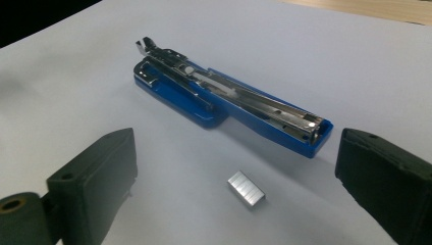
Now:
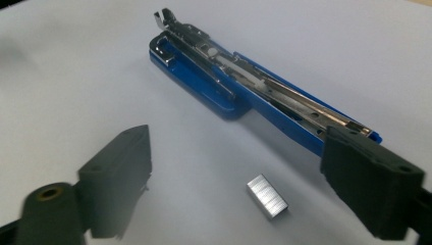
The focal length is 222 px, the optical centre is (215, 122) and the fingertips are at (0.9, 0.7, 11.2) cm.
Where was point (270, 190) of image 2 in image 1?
[248, 183]
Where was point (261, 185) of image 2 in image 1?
[240, 180]
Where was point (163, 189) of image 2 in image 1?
[149, 193]
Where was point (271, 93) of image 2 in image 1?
[241, 99]
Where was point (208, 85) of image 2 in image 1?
[188, 99]
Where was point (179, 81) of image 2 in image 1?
[163, 99]
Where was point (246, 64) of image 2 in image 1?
[219, 78]
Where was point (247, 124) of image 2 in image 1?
[225, 130]
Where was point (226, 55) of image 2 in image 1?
[201, 71]
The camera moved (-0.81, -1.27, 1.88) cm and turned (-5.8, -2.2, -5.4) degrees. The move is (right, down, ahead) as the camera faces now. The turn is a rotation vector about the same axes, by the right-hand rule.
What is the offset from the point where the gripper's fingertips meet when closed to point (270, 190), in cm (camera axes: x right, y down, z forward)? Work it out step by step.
In image 1: (248, 183)
Lens distortion: small
Without the rotation = (248, 183) rotated by (5.8, 2.2, 5.4) degrees = (251, 163)
Parallax in y = 163 - 190 = -27 px
Pixels from centre = 163 - 122 = 41 px
Depth = (focal length * move down - pixels from centre * move ahead) / parallax = (222 * (-1.27) - 41 * 1.88) / (-27) = (-281.94 - 77.08) / (-27) = -359.02 / (-27) = 13.3 cm
Right of the camera = (x - centre x) * depth / focal length = (270 - 215) * 13.3 / 222 = 3.3 cm
Down from the camera = (y - centre y) * depth / focal length = (190 - 122) * 13.3 / 222 = 4.1 cm
Offset = (right, down, depth) - fingertips = (3.3, 4.1, 13.3) - (0.9, 0.7, 11.2) = (2.4, 3.4, 2.1) cm
Would closing now pinch that exact spot? no
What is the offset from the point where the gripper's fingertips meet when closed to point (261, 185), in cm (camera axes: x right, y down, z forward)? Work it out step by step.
In image 1: (240, 180)
Lens distortion: small
Without the rotation = (240, 180) rotated by (5.8, 2.2, 5.4) degrees = (244, 159)
Parallax in y = 159 - 185 = -26 px
Pixels from centre = 159 - 122 = 37 px
Depth = (focal length * move down - pixels from centre * move ahead) / parallax = (222 * (-1.27) - 37 * 1.88) / (-26) = (-281.94 - 69.56) / (-26) = -351.5 / (-26) = 13.5 cm
Right of the camera = (x - centre x) * depth / focal length = (261 - 215) * 13.5 / 222 = 2.8 cm
Down from the camera = (y - centre y) * depth / focal length = (185 - 122) * 13.5 / 222 = 3.8 cm
Offset = (right, down, depth) - fingertips = (2.8, 3.8, 13.5) - (0.9, 0.7, 11.2) = (1.9, 3.1, 2.3) cm
Would closing now pinch that exact spot? no
